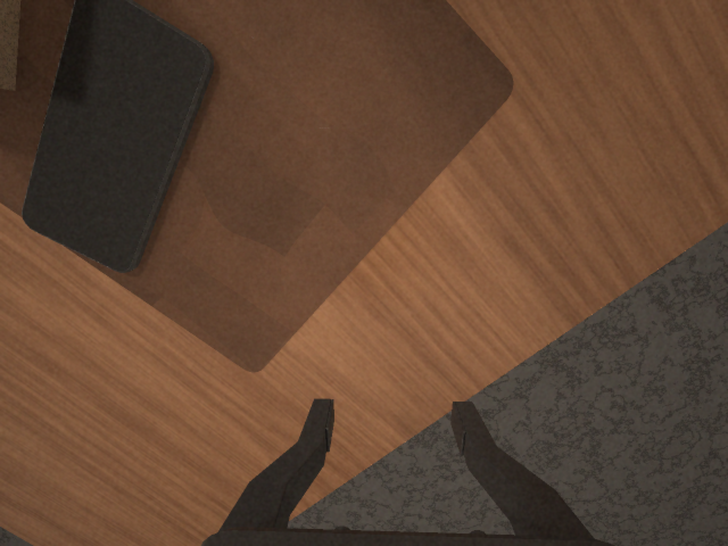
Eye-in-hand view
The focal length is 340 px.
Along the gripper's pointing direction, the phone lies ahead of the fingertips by 2.9 inches.
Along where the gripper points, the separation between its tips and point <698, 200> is 3.5 inches.
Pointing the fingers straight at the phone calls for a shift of 6.3 inches left and 5.2 inches up.
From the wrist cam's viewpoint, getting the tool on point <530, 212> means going up.
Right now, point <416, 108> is 6.6 inches from the gripper tips.
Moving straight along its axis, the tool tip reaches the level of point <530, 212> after 3.5 inches.
